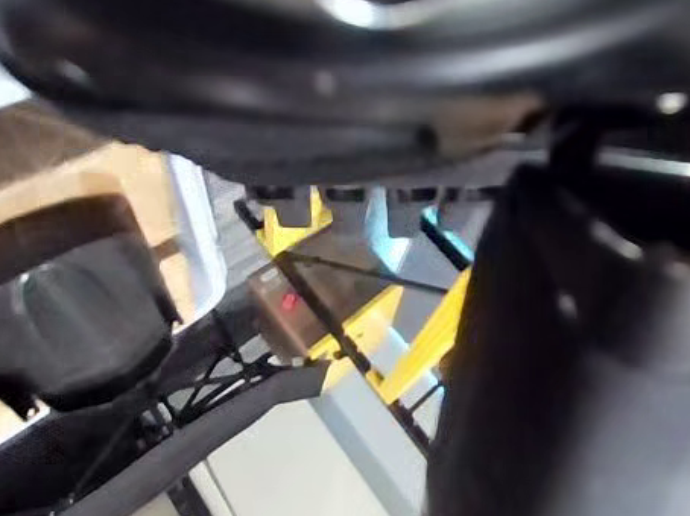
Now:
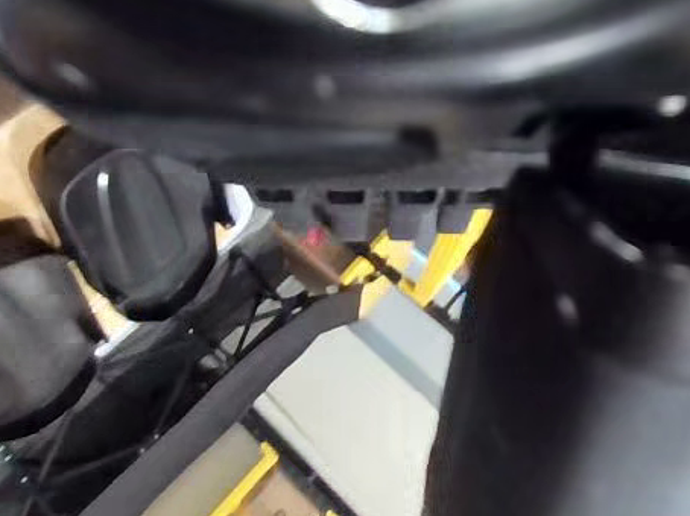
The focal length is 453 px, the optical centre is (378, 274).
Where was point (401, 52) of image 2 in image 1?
moved
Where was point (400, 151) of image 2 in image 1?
on the gripper
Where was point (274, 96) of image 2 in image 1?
on the gripper
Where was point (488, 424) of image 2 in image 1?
on the gripper
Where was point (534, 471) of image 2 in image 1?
on the gripper
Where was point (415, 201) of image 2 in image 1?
on the gripper
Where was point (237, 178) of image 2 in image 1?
on the gripper
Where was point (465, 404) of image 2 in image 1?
on the gripper
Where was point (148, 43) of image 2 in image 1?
on the gripper
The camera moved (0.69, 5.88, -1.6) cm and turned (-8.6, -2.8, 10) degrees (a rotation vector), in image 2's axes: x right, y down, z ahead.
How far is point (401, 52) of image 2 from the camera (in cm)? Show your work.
Same point in image 1: it moved, so can't triangulate
Depth ≈ 4.5 cm
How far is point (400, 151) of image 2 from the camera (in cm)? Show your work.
Same point in image 1: it moves with the camera, so can't triangulate
Depth ≈ 5.9 cm
